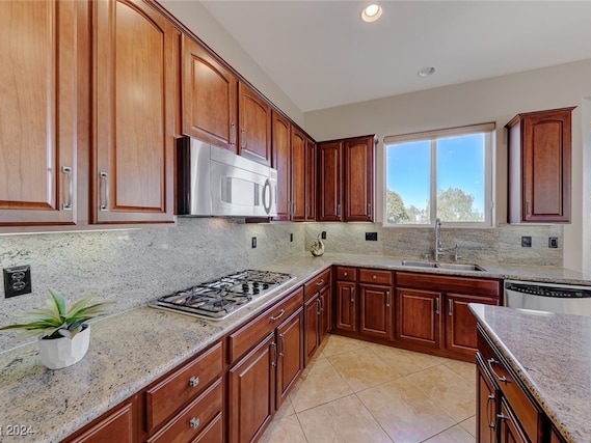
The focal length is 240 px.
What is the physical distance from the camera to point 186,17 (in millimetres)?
1802

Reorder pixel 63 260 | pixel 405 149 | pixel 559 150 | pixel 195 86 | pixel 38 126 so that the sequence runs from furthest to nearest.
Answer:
1. pixel 405 149
2. pixel 559 150
3. pixel 195 86
4. pixel 63 260
5. pixel 38 126

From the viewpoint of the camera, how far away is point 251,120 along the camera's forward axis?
1915 millimetres

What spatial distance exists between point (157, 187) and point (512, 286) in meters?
2.86

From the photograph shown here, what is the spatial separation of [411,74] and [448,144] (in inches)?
38.1

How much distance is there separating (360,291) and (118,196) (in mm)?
2434

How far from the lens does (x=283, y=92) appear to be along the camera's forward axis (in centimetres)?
317

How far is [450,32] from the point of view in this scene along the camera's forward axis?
6.67 feet

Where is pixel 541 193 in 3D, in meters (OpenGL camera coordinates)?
(2.38, 0.27, -2.22)

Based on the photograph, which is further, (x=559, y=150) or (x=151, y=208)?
(x=559, y=150)

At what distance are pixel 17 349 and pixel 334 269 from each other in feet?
7.95

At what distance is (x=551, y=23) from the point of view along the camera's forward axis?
1895mm

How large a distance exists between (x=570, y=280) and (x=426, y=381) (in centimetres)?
147

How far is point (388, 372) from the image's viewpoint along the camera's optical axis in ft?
7.32

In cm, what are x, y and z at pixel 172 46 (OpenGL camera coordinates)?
(-63, 91, -130)

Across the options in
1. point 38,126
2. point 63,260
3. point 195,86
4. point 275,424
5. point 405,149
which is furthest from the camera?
point 405,149

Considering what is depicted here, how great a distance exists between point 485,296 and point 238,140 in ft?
8.47

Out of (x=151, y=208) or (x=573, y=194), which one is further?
(x=573, y=194)

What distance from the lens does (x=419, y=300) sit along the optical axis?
2.48m

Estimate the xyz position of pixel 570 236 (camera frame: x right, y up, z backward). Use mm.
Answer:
(2819, -148, -2340)

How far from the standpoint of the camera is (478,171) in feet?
9.18

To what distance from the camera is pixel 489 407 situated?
1.02 m

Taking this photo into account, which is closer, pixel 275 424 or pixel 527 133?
pixel 275 424
